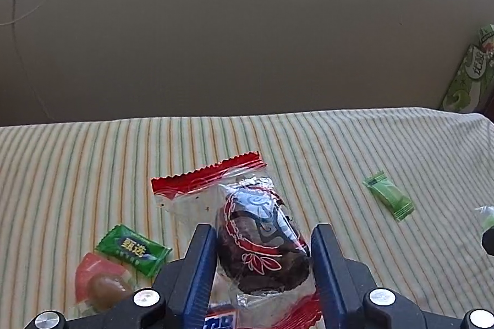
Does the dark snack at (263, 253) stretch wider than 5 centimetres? No
